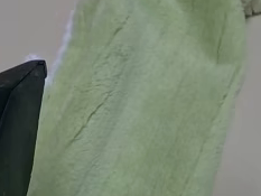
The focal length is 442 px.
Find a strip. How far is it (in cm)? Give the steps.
Position in the image: (149, 84)
Edge pixels: (53, 69), (228, 127)
Apparent span = √((228 − 53)² + (127 − 69)²) = 184 px
Actual span ≈ 10.9 cm
Depth = focal length × actual span ÷ apparent span = 442 × 10.9 ÷ 184 = 26.2 cm
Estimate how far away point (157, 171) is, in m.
0.212
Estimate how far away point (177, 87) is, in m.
0.243
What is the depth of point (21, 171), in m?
0.097
